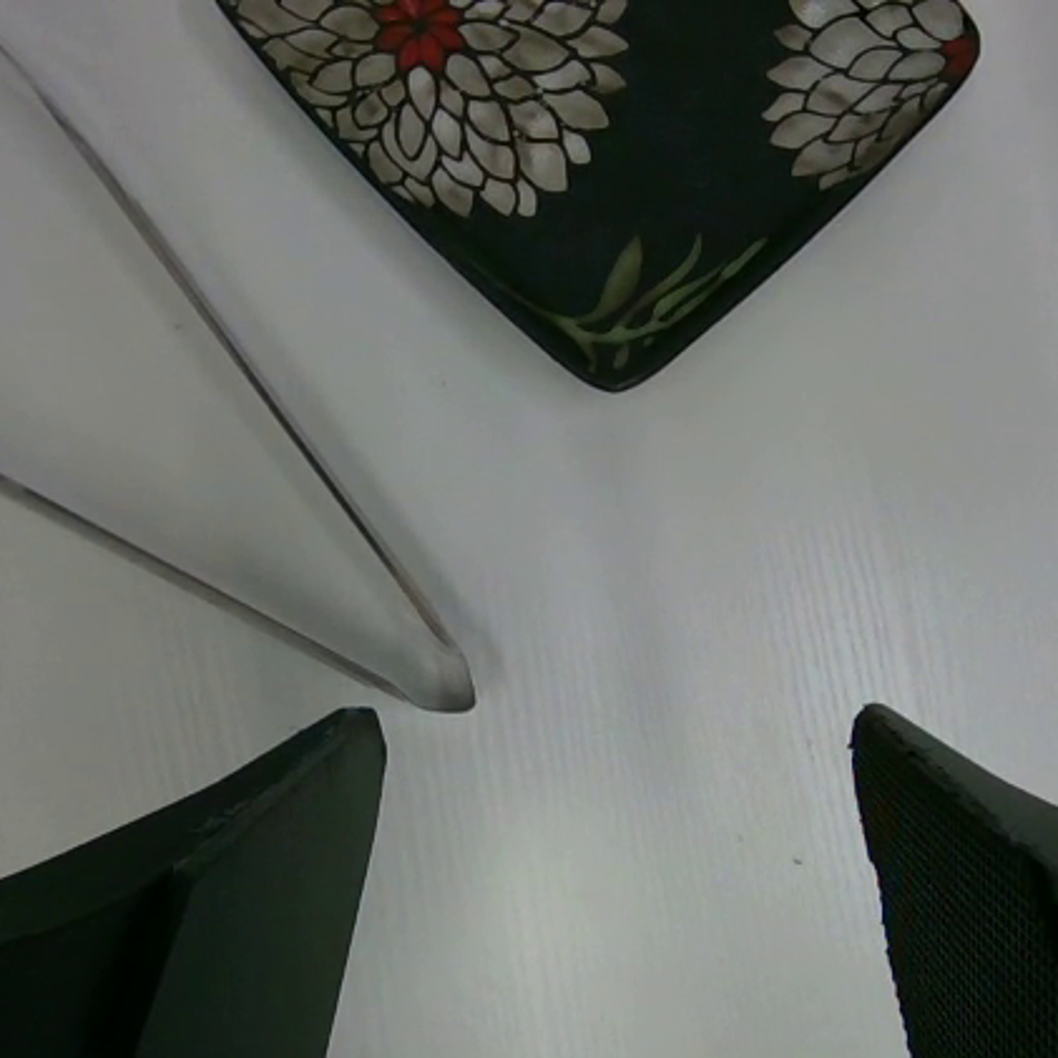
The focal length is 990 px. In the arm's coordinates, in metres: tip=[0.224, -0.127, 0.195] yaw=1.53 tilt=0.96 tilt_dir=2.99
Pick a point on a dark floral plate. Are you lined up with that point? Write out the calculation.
Dark floral plate: pixel (616, 162)
Where the gripper would land if it went straight down: (532, 705)
Error right in the picture ≈ 0.026 m
Error up in the picture ≈ 0.183 m
Picture right, in the arm's axes = (cos(yaw), sin(yaw)) = (cos(1.53), sin(1.53)) = (0.041, 0.999)
Picture up, in the arm's axes = (-sin(yaw), cos(yaw)) = (-0.999, 0.041)
Move = error right × picture right + error up × picture up = 0.026 × (0.041, 0.999) + 0.183 × (-0.999, 0.041) = (-0.182, 0.033) m
Goal = tip + move = (0.224, -0.127) + (-0.182, 0.033) = (0.042, -0.094) m
Distance to move = √((-0.182)² + 0.033²) = 0.185 m
Lined up (within 0.02 m)? 0.185 ≥ 0.02, so no
